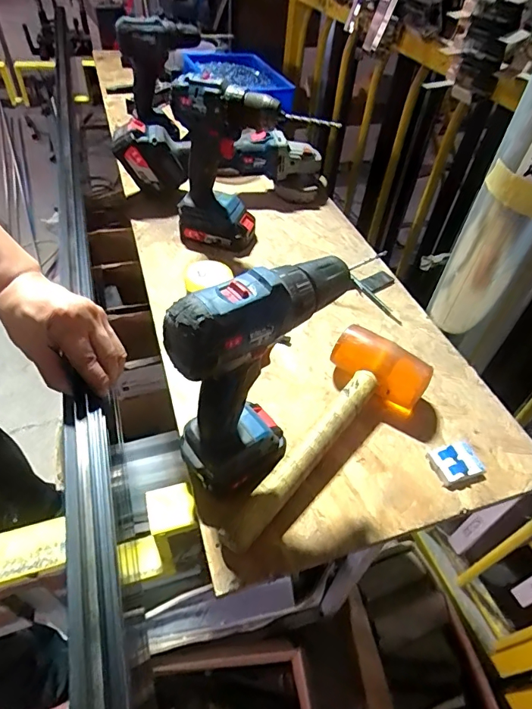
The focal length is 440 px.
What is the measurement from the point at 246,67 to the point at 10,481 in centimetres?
116.8

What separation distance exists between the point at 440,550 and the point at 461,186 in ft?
4.601

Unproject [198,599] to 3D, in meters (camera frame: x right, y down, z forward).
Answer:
(-0.112, 0.410, 0.729)

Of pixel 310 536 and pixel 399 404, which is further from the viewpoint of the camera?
pixel 399 404

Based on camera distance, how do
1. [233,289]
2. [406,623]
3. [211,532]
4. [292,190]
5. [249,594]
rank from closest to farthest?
1. [233,289]
2. [211,532]
3. [249,594]
4. [292,190]
5. [406,623]

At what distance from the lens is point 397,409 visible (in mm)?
501

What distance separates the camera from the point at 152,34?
2.723 feet

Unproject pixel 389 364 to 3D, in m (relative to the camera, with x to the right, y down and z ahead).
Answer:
(0.136, 0.011, 0.476)

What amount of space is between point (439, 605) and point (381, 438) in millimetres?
823

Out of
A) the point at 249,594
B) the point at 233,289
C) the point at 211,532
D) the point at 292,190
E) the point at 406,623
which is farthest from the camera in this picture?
the point at 406,623

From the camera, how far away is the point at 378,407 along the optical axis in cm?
50.6

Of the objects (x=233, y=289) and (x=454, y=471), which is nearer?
(x=233, y=289)

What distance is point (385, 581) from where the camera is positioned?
3.610 ft

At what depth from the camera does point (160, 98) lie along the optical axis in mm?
1144

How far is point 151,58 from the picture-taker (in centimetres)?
85.5

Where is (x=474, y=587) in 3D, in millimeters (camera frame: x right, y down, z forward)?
(500, 560, 1047)

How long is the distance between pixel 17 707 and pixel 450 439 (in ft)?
3.252

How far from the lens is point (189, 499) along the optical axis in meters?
0.424

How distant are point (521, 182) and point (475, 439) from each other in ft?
0.901

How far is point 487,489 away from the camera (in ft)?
1.444

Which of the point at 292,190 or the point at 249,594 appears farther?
the point at 292,190

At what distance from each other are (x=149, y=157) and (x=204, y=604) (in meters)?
0.758

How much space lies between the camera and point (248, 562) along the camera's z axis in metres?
0.376
